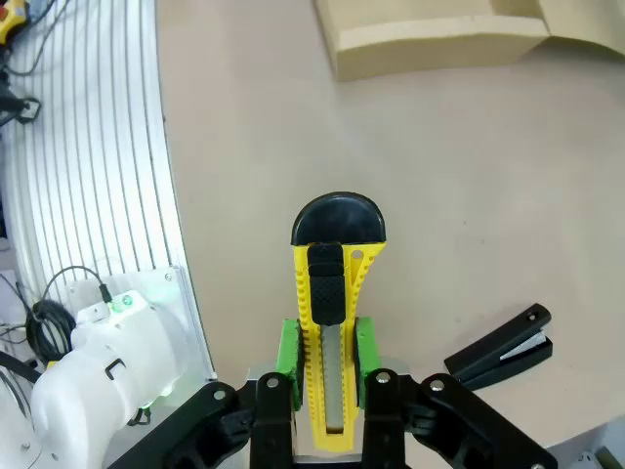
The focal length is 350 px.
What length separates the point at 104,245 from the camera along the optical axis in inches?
19.95

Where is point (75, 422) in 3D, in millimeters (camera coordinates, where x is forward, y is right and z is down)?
(272, -244, 185)

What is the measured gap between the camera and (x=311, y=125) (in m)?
0.318

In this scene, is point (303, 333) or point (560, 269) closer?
point (303, 333)

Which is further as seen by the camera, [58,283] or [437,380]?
[58,283]

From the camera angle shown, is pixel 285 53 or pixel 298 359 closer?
pixel 298 359

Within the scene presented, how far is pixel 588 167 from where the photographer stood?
0.293m

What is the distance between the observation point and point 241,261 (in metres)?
0.345

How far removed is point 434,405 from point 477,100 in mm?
303

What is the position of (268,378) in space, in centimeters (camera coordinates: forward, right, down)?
(10.4, -1.4, 4.2)

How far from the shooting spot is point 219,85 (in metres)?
0.321

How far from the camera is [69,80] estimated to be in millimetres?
470

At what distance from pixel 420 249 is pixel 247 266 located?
0.168 metres

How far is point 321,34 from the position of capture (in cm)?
30.3

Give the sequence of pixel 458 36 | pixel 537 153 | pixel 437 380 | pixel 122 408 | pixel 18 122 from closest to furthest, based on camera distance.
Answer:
1. pixel 437 380
2. pixel 458 36
3. pixel 537 153
4. pixel 122 408
5. pixel 18 122

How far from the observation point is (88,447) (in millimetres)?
279

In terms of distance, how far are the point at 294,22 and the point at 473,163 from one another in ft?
0.729

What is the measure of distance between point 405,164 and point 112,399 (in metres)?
0.404

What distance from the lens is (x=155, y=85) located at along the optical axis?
463 millimetres

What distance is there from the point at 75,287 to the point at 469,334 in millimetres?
609

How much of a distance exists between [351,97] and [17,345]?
2.617 feet

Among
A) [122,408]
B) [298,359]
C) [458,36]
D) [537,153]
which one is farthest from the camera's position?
[122,408]

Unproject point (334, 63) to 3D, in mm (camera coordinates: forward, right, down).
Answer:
(277, 18, -154)
